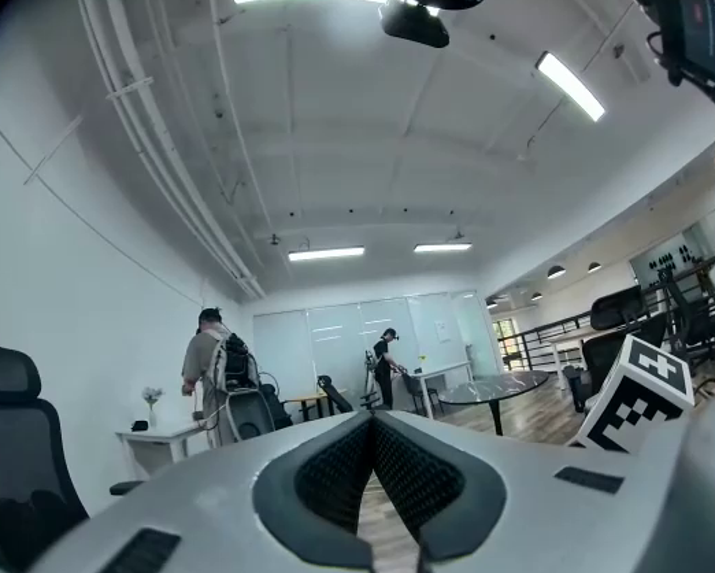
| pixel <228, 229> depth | 3.219 meters |
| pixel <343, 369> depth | 3.587 meters |
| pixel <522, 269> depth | 3.556 meters |
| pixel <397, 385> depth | 3.592 meters |
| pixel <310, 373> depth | 3.473 meters |
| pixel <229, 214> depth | 2.979 meters |
